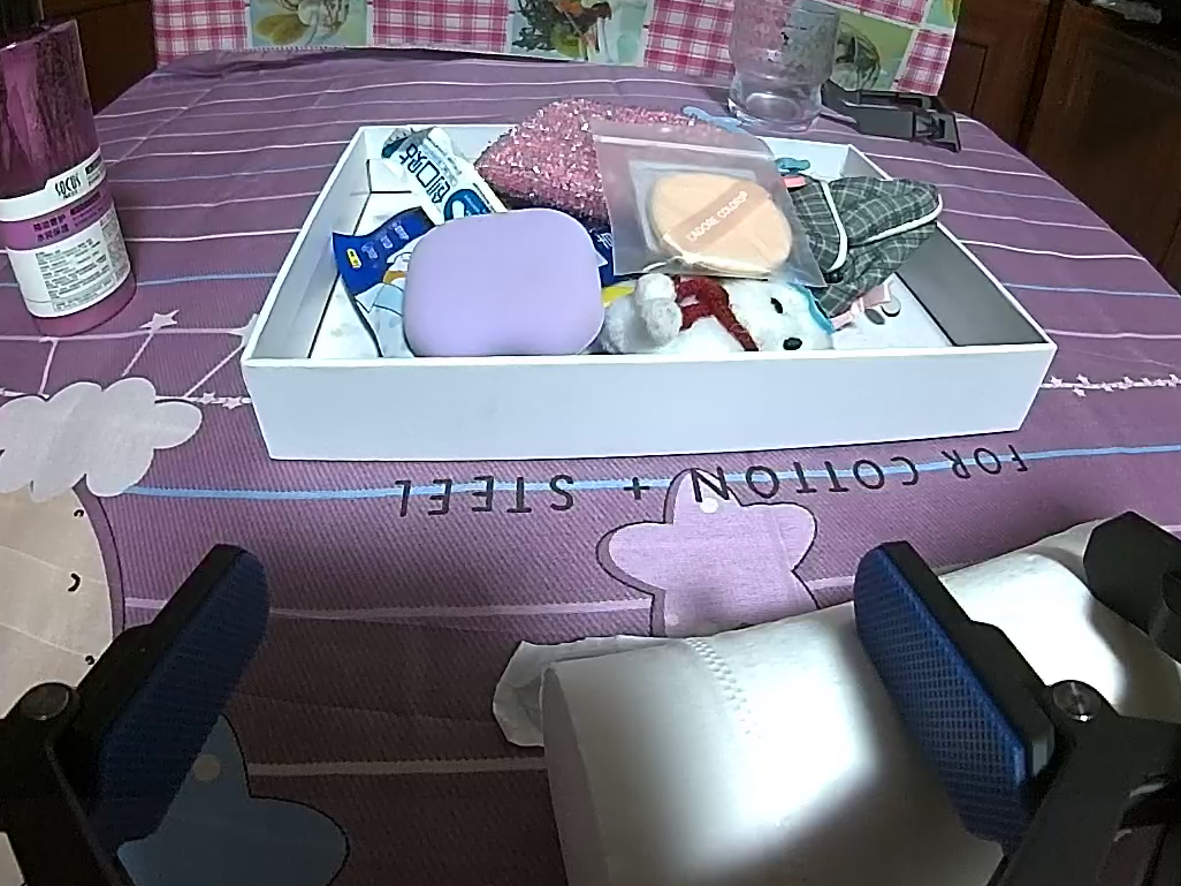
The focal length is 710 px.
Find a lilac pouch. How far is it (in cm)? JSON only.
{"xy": [501, 297], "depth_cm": 21.7}
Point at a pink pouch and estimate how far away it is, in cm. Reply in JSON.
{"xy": [542, 163], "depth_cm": 26.9}
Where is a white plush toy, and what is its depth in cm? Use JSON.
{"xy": [713, 311], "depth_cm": 21.3}
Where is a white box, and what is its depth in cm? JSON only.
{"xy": [645, 396], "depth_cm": 19.9}
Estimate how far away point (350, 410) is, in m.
0.197
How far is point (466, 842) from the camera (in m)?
0.120
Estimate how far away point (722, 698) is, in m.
0.093
